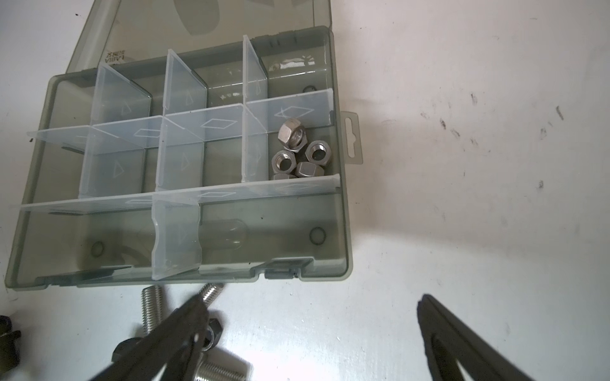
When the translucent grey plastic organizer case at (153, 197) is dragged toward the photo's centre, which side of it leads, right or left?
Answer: Right.
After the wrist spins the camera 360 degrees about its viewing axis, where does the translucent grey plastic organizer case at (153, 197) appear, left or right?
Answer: Left.
